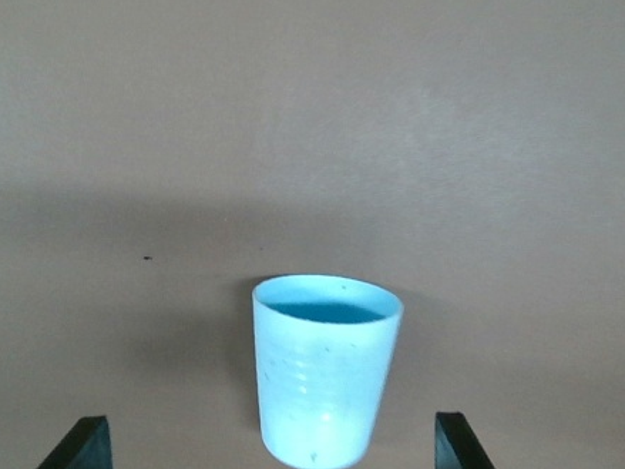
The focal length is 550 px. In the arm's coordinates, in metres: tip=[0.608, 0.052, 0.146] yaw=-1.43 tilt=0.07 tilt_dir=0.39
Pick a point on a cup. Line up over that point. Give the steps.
Cup: at (326, 330)
Going straight down, the gripper lands at: (287, 350)
Error right in the picture ~ 0.018 m
Error up in the picture ~ 0.011 m
Picture right, in the arm's axes = (cos(yaw), sin(yaw)) = (cos(-1.43), sin(-1.43)) = (0.140, -0.990)
Picture up, in the arm's axes = (-sin(yaw), cos(yaw)) = (0.990, 0.140)
Move = error right * picture right + error up * picture up = 0.018 * (0.140, -0.990) + 0.011 * (0.990, 0.140) = (0.013, -0.016) m
Target = tip + move = (0.608, 0.052) + (0.013, -0.016) = (0.621, 0.036) m
Length of the move = sqrt(0.013**2 + (-0.016)**2) = 0.021 m
Lined up already (within 0.02 m)? 0.021 >= 0.02, so no
